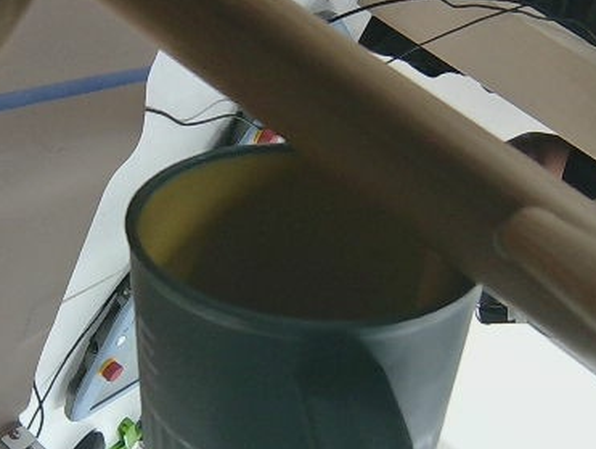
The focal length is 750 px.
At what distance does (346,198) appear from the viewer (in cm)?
17.4

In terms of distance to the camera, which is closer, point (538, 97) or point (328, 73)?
point (328, 73)

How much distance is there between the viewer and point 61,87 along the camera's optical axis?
0.403m

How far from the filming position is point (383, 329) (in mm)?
131

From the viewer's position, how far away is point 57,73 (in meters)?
0.392

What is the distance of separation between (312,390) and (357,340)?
1.2 centimetres

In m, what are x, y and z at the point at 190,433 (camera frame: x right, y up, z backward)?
(-0.021, -0.041, -0.146)

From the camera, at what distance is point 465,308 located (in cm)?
14.3

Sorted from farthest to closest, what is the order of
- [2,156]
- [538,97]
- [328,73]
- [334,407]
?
[538,97], [2,156], [328,73], [334,407]

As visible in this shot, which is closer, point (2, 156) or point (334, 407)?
point (334, 407)

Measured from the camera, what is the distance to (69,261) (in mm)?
545

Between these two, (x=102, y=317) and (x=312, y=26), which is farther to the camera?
(x=102, y=317)

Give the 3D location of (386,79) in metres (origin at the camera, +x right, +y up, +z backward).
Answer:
(0.017, 0.028, -0.146)

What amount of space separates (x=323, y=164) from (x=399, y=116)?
0.019m

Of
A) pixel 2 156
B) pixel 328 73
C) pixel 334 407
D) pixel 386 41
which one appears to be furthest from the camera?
pixel 386 41

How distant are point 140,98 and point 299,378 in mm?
379

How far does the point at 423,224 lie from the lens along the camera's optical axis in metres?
0.143

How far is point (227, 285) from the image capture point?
0.178m

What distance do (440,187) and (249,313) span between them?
0.042 metres

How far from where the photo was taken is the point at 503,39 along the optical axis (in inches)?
37.60

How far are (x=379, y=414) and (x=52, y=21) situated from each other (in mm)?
304

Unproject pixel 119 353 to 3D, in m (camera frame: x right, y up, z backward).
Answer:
(-0.246, -0.177, -1.014)

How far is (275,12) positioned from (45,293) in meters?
0.444
